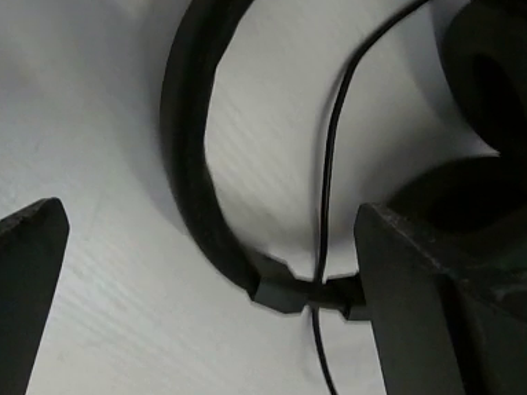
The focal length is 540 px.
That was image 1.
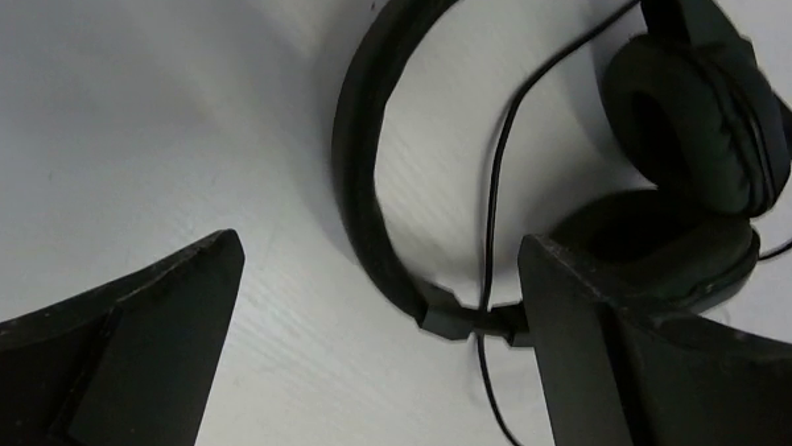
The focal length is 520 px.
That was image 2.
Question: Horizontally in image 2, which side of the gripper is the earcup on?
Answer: right

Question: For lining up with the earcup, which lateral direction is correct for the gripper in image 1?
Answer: right

